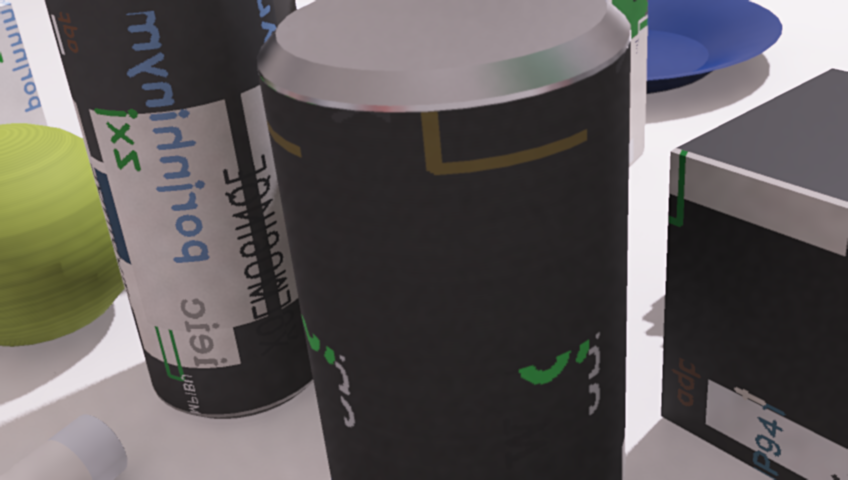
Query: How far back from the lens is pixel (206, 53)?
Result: Roughly 0.221 metres.
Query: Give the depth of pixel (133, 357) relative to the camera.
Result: Roughly 0.304 metres.
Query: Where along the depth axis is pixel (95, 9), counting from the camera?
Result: Roughly 0.213 metres.
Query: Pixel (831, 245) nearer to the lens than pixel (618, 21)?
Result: No.
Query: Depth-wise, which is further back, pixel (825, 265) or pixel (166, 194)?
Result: Pixel (166, 194).
